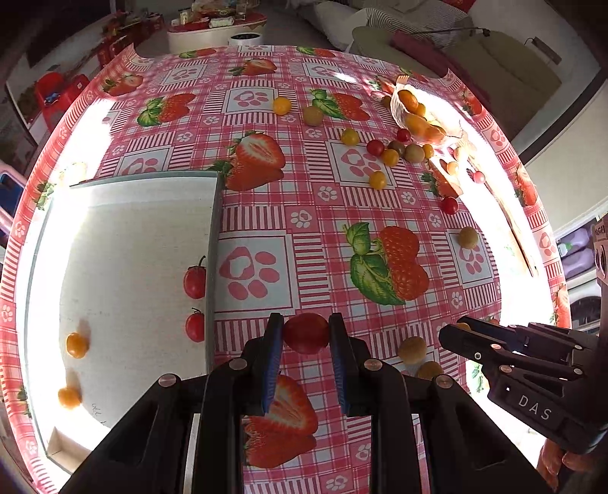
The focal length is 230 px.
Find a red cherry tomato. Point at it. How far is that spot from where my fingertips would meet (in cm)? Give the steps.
Where the fingertips would meet: pixel (305, 320), depth: about 13.1 cm
Red cherry tomato: pixel (304, 331), depth: about 11.0 cm
Forward = object depth - fingertip depth = 11.0 - 13.1 = -2.1 cm
Right of the fingertips: about 0.0 cm
Down from the fingertips: about 0.0 cm
Straight-line distance = sqrt(forward^2 + right^2 + down^2) = sqrt((-2.1)^2 + 0.0^2 + 0.0^2) = 2.1 cm
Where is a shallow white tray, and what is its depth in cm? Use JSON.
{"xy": [117, 247], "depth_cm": 16.2}
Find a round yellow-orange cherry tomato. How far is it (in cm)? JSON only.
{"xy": [376, 179], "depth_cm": 22.3}
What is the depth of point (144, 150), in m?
0.20
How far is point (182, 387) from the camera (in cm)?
6.6
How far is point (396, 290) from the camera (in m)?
0.20
